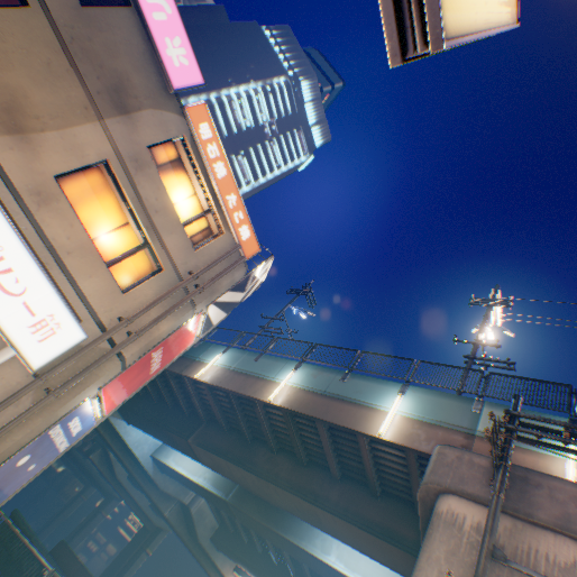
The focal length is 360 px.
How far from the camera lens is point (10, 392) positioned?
9087mm

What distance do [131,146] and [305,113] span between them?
5824 centimetres

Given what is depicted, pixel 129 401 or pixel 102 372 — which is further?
pixel 129 401

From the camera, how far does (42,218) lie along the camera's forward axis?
9.47 m

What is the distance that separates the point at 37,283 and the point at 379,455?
11.9 m

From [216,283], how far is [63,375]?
5784mm

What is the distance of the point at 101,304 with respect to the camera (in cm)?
1068

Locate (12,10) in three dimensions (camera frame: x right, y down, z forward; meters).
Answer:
(-6.66, -6.72, 8.85)

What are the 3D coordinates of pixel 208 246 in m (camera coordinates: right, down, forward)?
(-3.00, -1.58, 13.53)

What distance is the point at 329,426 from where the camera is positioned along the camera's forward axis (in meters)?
14.0

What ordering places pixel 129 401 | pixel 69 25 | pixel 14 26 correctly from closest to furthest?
1. pixel 14 26
2. pixel 69 25
3. pixel 129 401

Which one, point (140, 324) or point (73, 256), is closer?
point (73, 256)

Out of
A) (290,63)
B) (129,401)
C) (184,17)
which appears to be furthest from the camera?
(290,63)

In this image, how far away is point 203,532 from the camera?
31467 millimetres

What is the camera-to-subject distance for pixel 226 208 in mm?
13919

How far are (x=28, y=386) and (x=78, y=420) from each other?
9.13ft

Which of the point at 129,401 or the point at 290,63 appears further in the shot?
the point at 290,63

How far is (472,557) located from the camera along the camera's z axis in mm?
7663

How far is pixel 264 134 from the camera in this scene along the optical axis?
5507 centimetres

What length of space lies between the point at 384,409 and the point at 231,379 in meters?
7.59

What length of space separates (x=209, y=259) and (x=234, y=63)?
47.5 meters

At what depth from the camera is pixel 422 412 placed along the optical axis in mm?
12150

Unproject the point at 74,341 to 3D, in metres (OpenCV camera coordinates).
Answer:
(-5.85, 1.46, 9.95)
